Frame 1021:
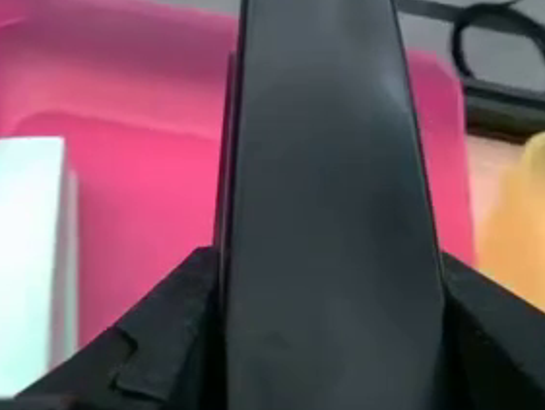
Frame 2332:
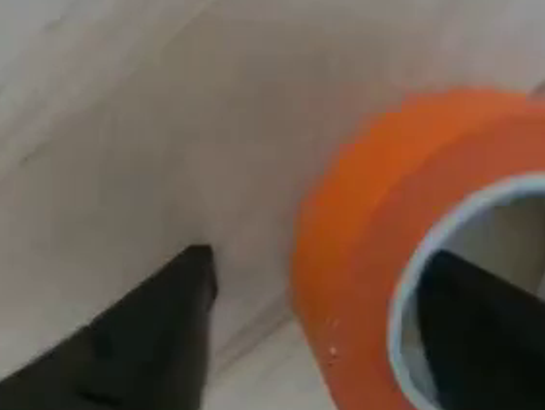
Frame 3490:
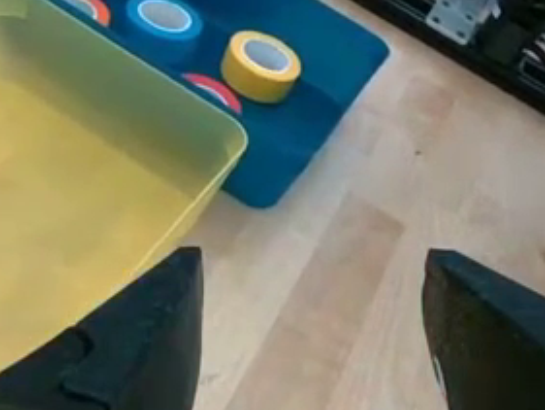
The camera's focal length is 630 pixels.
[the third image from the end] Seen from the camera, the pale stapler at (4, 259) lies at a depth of nineteen centimetres.
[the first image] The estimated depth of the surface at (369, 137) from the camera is ten centimetres.
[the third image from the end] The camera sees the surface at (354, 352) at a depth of eight centimetres.
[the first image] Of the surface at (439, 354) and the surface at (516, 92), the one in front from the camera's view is the surface at (439, 354).
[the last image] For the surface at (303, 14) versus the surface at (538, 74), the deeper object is the surface at (538, 74).
